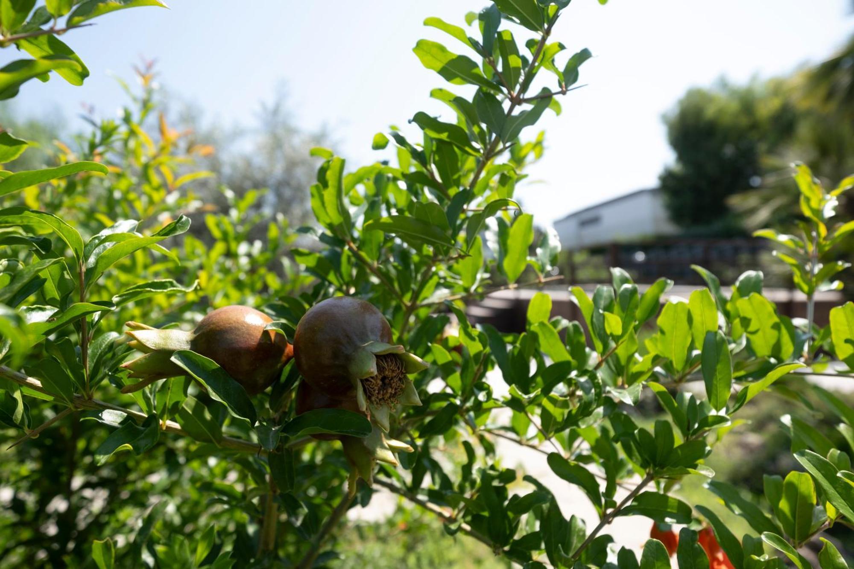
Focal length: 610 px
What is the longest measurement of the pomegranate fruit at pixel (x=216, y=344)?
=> Approximately 8.6 cm.
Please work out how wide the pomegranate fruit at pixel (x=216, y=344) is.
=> Approximately 4.7 cm.
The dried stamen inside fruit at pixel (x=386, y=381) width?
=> Approximately 2.1 cm.
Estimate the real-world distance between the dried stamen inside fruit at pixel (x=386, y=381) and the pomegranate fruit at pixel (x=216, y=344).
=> Approximately 9.1 cm.
